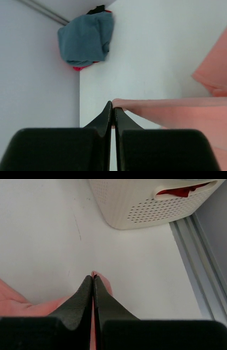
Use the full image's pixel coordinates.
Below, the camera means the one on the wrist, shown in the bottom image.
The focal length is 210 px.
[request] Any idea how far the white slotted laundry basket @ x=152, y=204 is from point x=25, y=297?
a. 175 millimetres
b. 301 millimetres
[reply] b
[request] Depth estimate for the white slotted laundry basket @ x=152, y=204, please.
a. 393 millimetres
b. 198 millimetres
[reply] a
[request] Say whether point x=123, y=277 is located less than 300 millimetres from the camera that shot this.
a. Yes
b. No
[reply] b
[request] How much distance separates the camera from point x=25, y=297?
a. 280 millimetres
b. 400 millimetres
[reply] b
